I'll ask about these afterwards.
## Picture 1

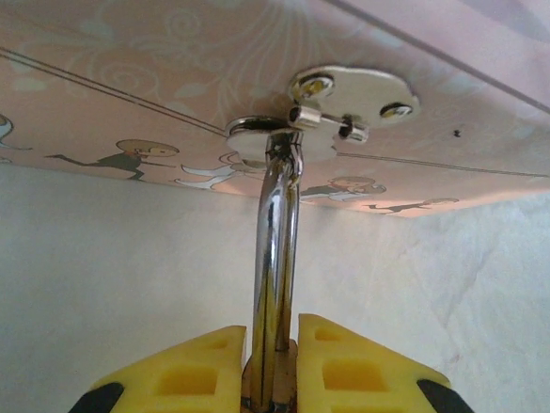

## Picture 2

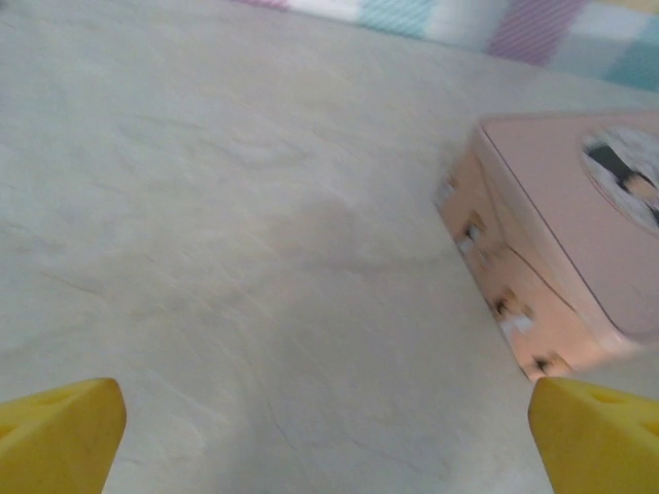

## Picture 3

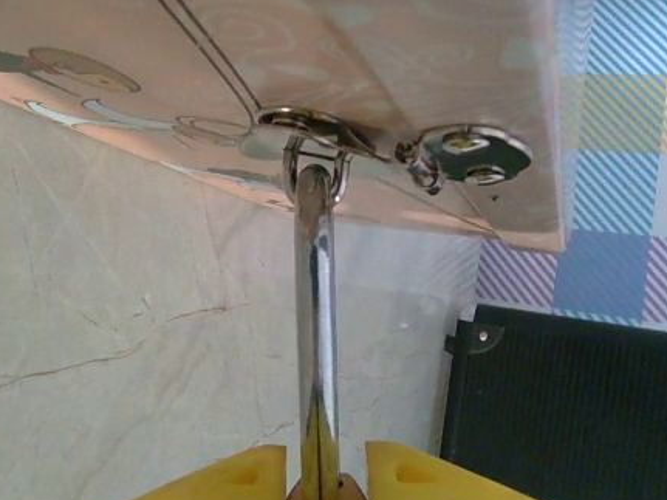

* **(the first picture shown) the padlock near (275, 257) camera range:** 0.067 m
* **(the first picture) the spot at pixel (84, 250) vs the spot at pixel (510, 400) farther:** the spot at pixel (510, 400)
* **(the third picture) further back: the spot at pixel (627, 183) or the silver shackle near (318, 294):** the spot at pixel (627, 183)
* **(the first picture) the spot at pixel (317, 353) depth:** 0.073 m
